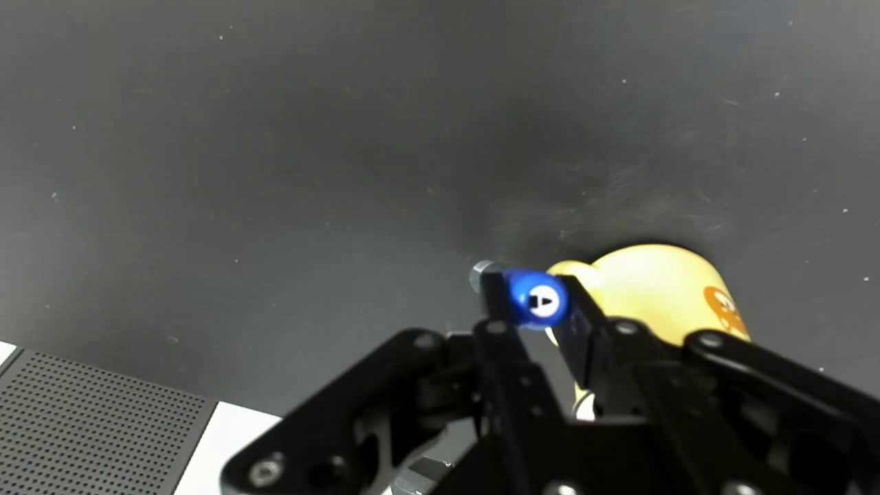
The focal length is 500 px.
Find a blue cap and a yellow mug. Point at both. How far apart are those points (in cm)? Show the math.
Blue cap: pixel (539, 296), depth ~ 15.4 cm
Yellow mug: pixel (652, 282), depth ~ 25.8 cm
Difference in the image plane ~ 7.7 cm
Depth difference = 25.8 - 15.4 = 10.4 cm
Total distance = sqrt(difference in the image plane**2 + depth difference**2) = sqrt(7.7**2 + 10.4**2) = 12.9 cm
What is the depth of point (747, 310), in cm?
31.4
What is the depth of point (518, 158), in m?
0.258
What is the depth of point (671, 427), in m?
0.085
